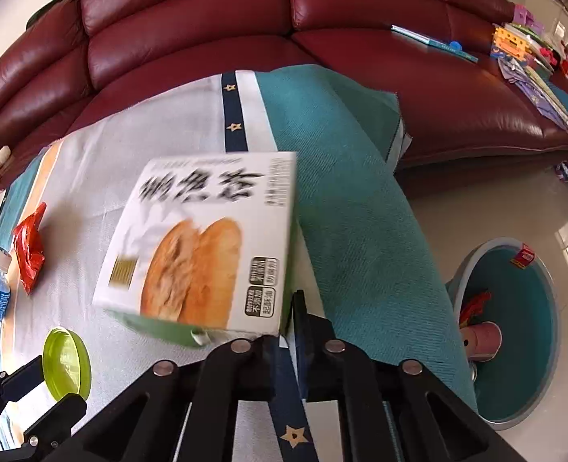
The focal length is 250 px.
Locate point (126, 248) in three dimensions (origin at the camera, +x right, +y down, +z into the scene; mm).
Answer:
(-76, 8, 103)

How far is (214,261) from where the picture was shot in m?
0.096

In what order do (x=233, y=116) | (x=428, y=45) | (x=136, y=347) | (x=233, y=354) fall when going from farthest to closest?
(x=428, y=45) > (x=233, y=116) > (x=136, y=347) > (x=233, y=354)

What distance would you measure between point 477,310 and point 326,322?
0.371 meters

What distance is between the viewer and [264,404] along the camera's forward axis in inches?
4.73

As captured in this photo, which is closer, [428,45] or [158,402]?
[158,402]

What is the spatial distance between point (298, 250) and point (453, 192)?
33.28 inches

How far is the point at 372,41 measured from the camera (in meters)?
0.520

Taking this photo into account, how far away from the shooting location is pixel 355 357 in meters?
0.070

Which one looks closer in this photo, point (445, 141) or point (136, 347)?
point (136, 347)

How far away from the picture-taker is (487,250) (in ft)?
0.679

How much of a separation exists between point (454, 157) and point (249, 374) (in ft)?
1.838

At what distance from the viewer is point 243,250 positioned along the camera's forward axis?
98 millimetres

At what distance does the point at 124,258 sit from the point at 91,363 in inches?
4.81

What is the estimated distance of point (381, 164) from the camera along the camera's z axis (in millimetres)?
199

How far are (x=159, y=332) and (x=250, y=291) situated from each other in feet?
0.212

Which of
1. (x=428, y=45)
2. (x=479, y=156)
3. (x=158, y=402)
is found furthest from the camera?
(x=428, y=45)

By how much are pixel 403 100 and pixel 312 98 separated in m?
0.232

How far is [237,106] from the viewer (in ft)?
0.835

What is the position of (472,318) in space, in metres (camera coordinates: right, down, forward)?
(0.312, 0.143, 0.302)

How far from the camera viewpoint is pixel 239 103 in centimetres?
25.7

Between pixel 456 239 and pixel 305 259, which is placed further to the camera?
pixel 456 239

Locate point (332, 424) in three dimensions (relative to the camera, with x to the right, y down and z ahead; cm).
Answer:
(2.8, 11.3, 11.1)
